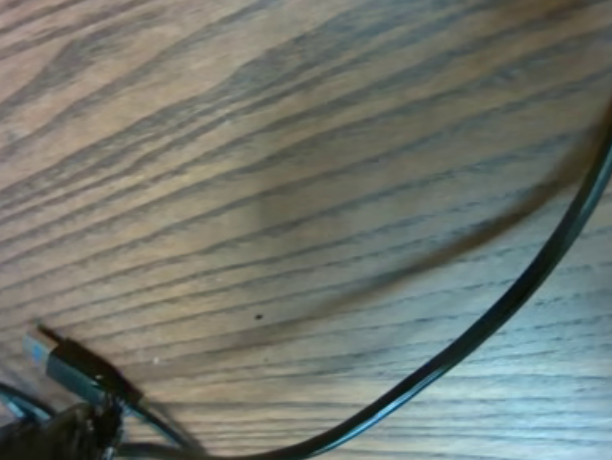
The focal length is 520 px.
What's the spatial distance between the point at (43,436) and the point at (220,58) in cm?
Answer: Around 9.4 centimeters.
distance from camera to the point at (242,444) in cm?
Answer: Around 20.3 centimeters.
For the log: distance between the point at (242,444) and the point at (127,62) in cm?
Answer: Around 14.2 centimeters.
i need the depth for the point at (139,185)
(in cm)
Answer: Around 16.3 centimeters.
Depth of the point at (218,74) from the viewer in cm?
Answer: Around 13.8 centimeters.
